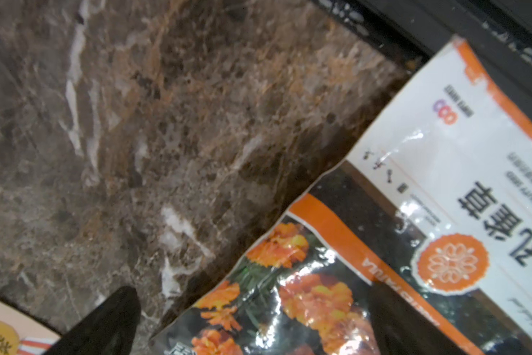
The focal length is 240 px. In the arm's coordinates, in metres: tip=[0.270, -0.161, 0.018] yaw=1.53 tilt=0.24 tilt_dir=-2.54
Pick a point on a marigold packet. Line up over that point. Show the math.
Marigold packet: pixel (454, 210)
Going straight down, the gripper lands at: (255, 289)
Offset right in the image ≈ 0.065 m
Offset up in the image ≈ 0.039 m
Image right, in the arm's axes = (cos(yaw), sin(yaw)) = (cos(1.53), sin(1.53)) = (0.041, 0.999)
Image up, in the arm's axes = (-sin(yaw), cos(yaw)) = (-0.999, 0.041)
Move = offset right × image right + offset up × image up = 0.065 × (0.041, 0.999) + 0.039 × (-0.999, 0.041) = (-0.036, 0.067) m
New position = tip + move = (0.270, -0.161) + (-0.036, 0.067) = (0.234, -0.094) m
Distance to move = √((-0.036)² + 0.067²) = 0.076 m
Already lined up (within 0.02 m)? 0.076 ≥ 0.02, so no
